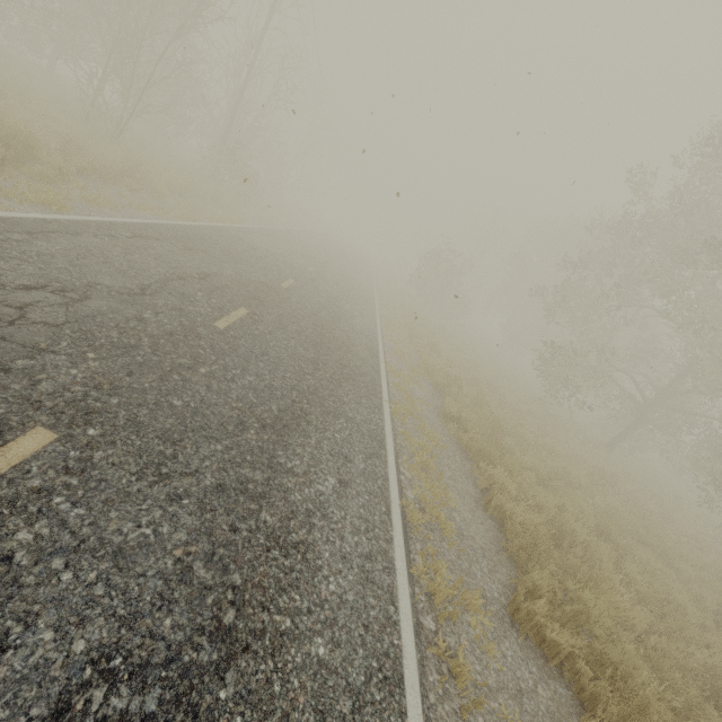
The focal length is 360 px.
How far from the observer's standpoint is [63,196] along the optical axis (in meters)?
7.97

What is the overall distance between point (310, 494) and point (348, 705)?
1877 mm

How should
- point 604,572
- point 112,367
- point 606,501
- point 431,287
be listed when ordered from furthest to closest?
1. point 431,287
2. point 606,501
3. point 604,572
4. point 112,367

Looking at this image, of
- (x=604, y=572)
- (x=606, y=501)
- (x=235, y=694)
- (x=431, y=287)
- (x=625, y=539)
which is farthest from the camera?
(x=431, y=287)

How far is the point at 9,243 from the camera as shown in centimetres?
502

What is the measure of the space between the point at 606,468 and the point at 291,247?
17486 mm

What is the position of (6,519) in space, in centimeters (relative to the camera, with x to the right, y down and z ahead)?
(-227, 102, 231)

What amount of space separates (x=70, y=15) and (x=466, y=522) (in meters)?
28.8

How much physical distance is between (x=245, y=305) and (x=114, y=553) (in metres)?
5.97

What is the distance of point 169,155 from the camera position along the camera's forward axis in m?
20.9

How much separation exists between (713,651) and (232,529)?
861cm

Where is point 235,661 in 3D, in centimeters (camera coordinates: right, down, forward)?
(-84, 200, 240)

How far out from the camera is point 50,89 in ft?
57.3

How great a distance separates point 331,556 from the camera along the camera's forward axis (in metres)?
3.59

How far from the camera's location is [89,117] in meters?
15.9

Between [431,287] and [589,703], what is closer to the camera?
[589,703]

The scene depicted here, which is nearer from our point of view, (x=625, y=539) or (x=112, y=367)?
(x=112, y=367)

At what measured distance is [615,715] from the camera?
373 centimetres

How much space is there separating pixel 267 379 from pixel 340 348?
3.65 meters

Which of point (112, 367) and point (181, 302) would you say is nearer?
point (112, 367)

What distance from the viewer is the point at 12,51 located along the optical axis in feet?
70.1

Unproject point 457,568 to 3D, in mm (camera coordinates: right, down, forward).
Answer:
(1306, 2802, 4887)
